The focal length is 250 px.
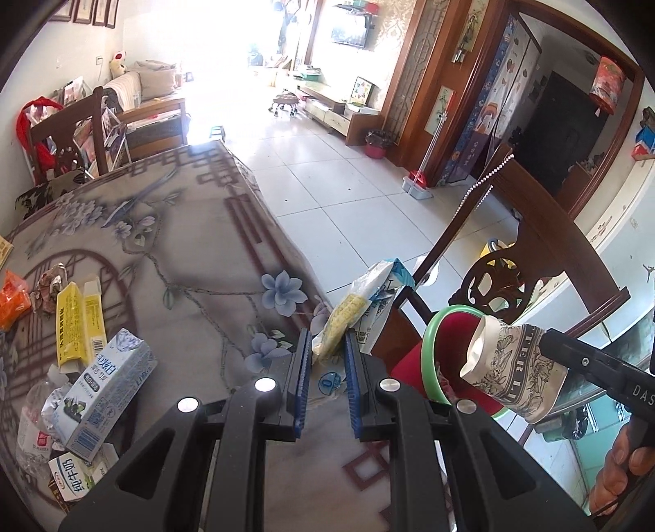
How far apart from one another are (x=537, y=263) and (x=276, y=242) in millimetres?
500

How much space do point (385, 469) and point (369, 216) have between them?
1598 mm

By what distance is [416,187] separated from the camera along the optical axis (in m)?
1.909

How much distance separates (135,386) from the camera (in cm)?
18.1

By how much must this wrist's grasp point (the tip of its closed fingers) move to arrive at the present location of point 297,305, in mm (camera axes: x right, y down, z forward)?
(-36, 2, 174)

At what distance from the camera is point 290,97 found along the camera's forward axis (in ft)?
8.631

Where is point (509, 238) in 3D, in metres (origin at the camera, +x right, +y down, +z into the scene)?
(1.798, -0.372, 2.003)

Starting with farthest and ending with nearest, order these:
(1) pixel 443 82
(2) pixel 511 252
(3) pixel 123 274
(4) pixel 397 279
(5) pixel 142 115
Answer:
(1) pixel 443 82, (5) pixel 142 115, (2) pixel 511 252, (3) pixel 123 274, (4) pixel 397 279

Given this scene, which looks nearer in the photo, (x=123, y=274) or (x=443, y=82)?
(x=123, y=274)

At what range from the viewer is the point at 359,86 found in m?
2.252

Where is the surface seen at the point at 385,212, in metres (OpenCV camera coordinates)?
(0.415, -0.457, 1.735)

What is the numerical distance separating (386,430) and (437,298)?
142.0 cm

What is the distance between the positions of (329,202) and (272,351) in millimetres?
1527

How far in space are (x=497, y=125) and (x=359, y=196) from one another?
189.5cm

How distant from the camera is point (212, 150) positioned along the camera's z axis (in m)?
0.497

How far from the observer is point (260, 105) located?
283.5 centimetres

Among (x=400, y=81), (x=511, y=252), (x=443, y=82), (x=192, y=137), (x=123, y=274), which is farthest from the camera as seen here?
(x=192, y=137)

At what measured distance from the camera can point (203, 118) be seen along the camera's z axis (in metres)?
2.319

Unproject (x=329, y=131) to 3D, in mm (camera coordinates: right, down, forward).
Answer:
(20, -1624, 2512)

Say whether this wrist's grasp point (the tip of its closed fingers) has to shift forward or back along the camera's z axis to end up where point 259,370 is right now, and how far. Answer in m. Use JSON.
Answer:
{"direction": "forward", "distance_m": 0.119}

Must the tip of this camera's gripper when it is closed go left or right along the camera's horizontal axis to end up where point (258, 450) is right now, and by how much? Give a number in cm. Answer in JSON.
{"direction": "left", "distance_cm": 1.8}

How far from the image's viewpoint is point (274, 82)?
11.296ft

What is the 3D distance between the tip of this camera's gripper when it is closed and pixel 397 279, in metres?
0.050

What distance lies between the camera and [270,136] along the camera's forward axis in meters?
2.220

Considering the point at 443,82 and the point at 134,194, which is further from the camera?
the point at 443,82

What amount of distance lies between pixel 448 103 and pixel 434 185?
0.815m

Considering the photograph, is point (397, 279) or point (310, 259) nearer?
point (397, 279)
